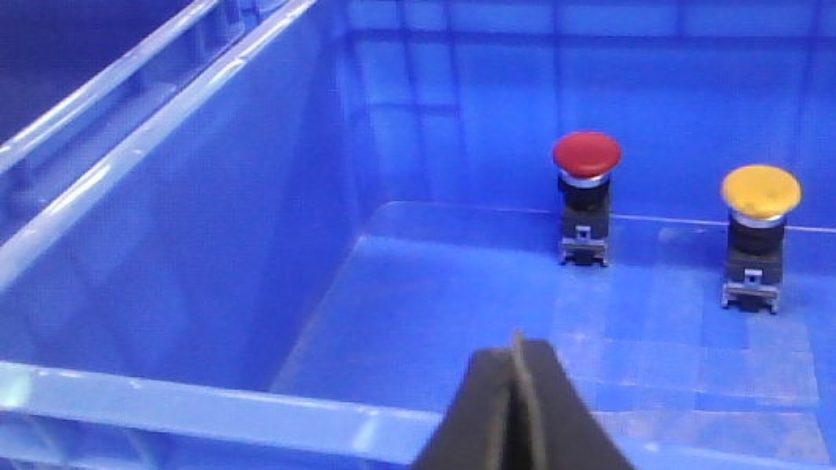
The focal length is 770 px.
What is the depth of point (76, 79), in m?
0.505
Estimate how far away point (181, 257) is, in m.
0.310
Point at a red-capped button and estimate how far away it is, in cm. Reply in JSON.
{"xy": [585, 153], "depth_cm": 41.3}
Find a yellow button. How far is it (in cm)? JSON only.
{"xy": [762, 192], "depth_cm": 37.7}
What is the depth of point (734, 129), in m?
0.428
